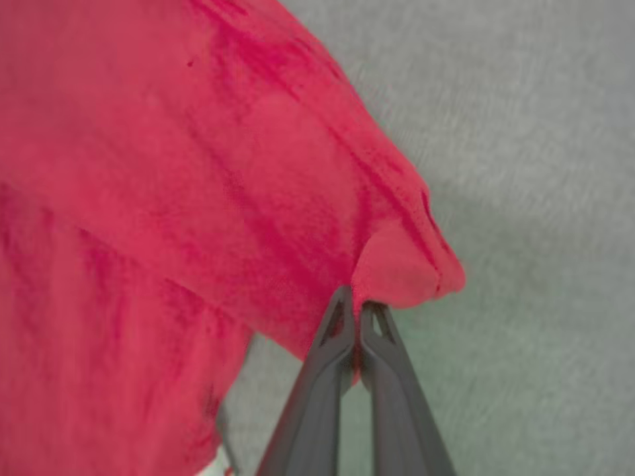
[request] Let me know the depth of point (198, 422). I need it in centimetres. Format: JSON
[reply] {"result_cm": 14.8}
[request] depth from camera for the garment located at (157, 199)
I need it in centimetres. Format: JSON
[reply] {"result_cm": 15.3}
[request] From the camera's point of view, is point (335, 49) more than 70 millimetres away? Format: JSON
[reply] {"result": true}
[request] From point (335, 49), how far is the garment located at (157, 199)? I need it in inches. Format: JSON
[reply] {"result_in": 4.4}
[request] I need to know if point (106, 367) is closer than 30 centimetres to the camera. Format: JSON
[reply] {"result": true}
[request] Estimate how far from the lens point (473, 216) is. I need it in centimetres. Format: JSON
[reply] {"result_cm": 15.5}
